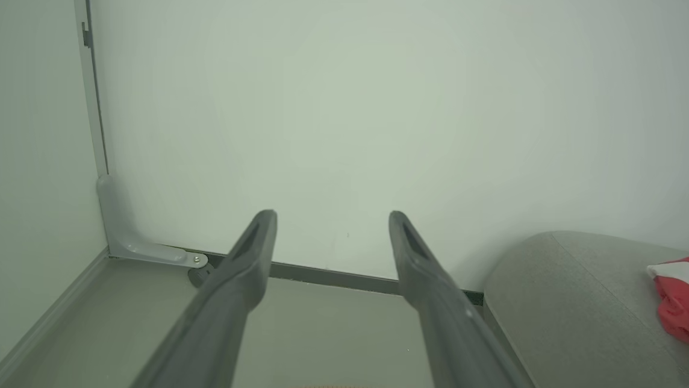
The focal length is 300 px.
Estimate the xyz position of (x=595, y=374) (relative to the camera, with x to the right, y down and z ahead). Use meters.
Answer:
(0.394, 0.284, 0.460)

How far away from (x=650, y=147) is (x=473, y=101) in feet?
1.42

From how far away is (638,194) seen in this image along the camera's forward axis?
2.275 feet

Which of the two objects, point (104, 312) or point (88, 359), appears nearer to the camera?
point (88, 359)

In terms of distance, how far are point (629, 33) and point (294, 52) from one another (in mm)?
590

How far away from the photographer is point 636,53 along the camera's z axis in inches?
20.62

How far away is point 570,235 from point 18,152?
3.170 feet

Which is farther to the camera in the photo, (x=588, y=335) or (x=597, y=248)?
(x=597, y=248)

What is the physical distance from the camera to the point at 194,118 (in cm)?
52.9

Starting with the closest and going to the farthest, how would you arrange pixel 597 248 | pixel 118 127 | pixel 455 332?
pixel 455 332 < pixel 118 127 < pixel 597 248

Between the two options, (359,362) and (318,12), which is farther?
(359,362)

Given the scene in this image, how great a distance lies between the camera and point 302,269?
2.439 ft

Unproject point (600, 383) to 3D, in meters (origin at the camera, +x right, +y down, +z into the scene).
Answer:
(0.394, 0.292, 0.449)

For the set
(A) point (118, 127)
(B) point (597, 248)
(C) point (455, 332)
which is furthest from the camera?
(B) point (597, 248)

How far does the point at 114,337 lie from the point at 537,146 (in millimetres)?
910

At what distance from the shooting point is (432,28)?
18.99 inches

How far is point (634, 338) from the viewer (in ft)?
1.42

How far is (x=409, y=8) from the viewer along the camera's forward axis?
465mm

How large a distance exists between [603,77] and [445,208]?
381mm

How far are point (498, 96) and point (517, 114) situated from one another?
0.06 m

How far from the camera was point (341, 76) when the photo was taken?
51.2 centimetres

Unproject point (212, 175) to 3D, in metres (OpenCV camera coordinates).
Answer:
(-0.273, -0.039, 0.592)

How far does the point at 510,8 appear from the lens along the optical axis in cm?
47.5
